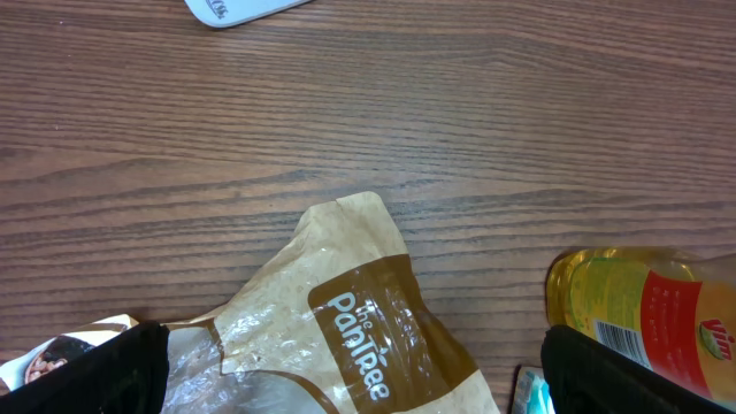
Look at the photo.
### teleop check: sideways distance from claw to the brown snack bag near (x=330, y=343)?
1.7 cm left

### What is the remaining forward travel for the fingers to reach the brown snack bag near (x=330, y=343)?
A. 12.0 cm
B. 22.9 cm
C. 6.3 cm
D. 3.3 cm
C.

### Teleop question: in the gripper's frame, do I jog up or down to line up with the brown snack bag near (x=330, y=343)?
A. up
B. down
B.

